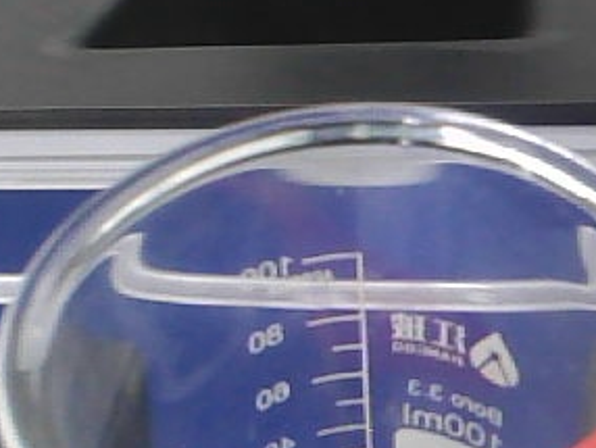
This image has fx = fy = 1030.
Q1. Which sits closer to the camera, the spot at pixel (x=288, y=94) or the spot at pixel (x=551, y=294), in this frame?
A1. The spot at pixel (x=551, y=294)

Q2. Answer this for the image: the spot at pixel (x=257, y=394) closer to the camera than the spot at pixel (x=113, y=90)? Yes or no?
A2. Yes

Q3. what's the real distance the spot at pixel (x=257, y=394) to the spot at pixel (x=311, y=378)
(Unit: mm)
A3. 8 mm

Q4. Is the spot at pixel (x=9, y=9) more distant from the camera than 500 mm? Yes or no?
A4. Yes

